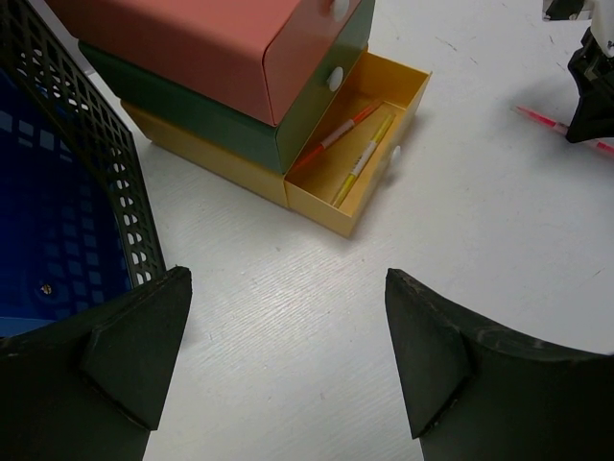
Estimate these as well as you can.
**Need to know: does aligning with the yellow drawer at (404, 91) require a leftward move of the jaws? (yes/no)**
no

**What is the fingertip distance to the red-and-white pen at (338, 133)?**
About 32.3 centimeters straight-line.

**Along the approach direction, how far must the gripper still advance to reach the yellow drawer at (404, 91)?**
It's 31.4 centimeters.

